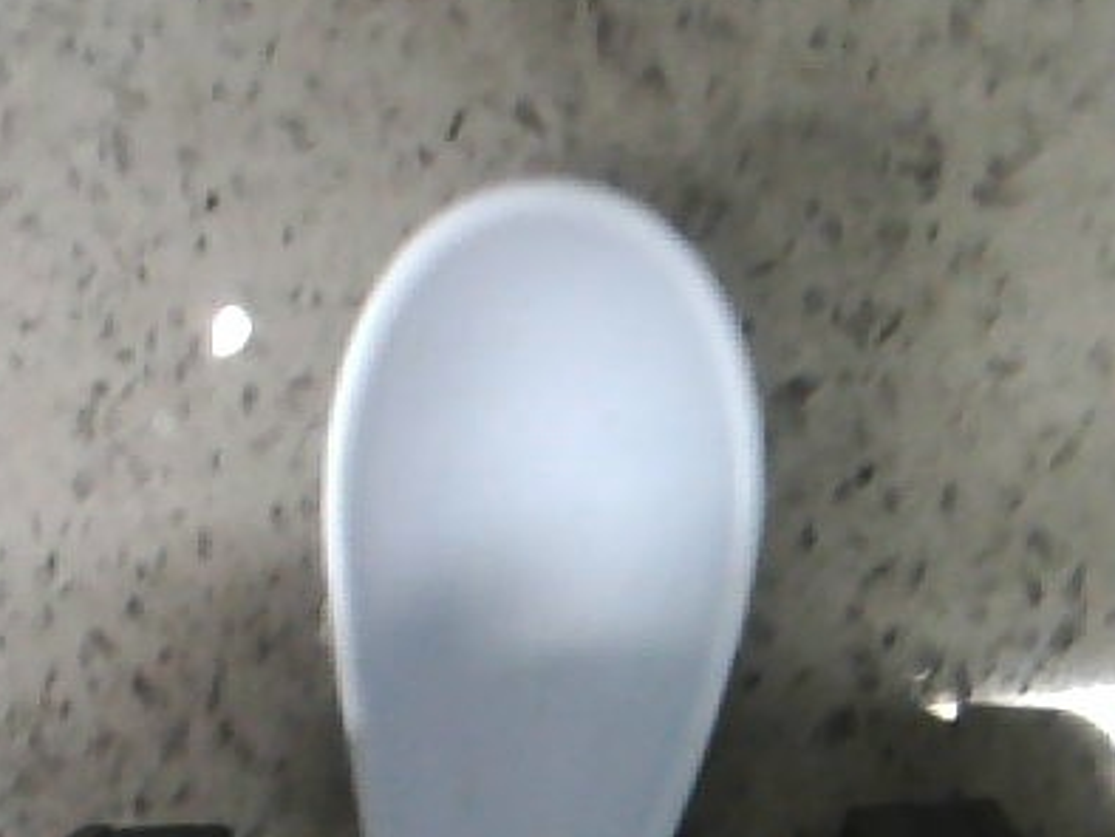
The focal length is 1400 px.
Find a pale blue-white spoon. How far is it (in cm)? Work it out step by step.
Location: (550, 586)
Edges: (346, 736), (711, 736)
Size in the image = 711 - 346 = 365 px
Real size ~ 3.1 cm
Distance = focal length * real size / size in the image = 1400 * 3.1 / 365 = 11.9 cm
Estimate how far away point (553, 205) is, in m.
0.112
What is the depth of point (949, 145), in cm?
12.1
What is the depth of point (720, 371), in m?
0.114
